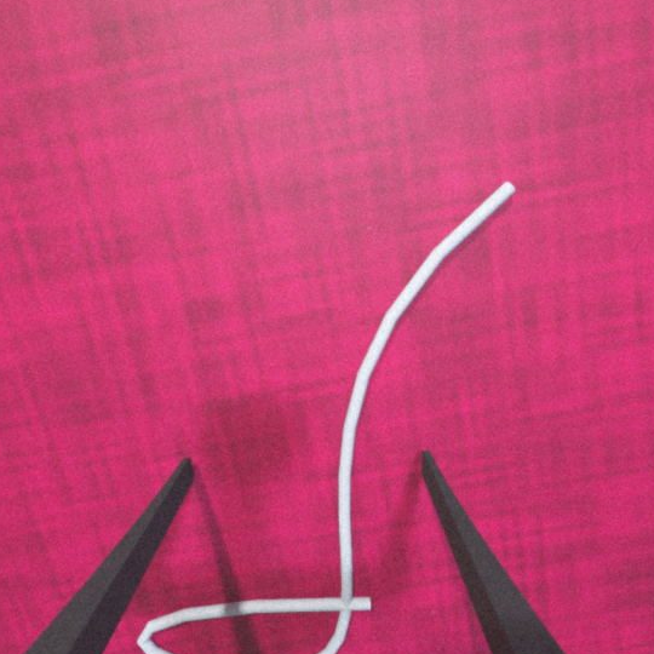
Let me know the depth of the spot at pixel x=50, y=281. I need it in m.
0.139 metres.
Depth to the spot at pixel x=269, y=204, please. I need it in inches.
5.3 inches.
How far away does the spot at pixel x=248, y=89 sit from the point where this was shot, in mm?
128 millimetres.
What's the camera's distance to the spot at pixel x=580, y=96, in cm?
13.0 centimetres.
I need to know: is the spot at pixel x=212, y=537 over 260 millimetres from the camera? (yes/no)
No.
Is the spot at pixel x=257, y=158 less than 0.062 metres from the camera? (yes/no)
No.
